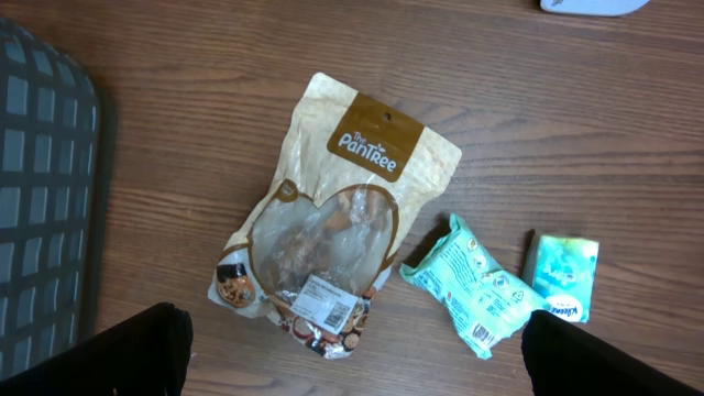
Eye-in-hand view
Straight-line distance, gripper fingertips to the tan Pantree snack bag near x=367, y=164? Close to 220 mm.
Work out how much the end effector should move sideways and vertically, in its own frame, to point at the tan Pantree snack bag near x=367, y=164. Aligning the claw with the tan Pantree snack bag near x=367, y=164 in gripper coordinates takes 13 mm right and 36 mm down.
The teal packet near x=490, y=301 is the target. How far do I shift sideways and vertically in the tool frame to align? To center the teal packet near x=490, y=301 on the tool axis, the gripper moves 120 mm right and 145 mm down.
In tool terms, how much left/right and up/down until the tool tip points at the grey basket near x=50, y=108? 214 mm left and 20 mm up to line up with the grey basket.
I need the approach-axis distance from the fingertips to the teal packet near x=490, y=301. The teal packet near x=490, y=301: 169 mm.
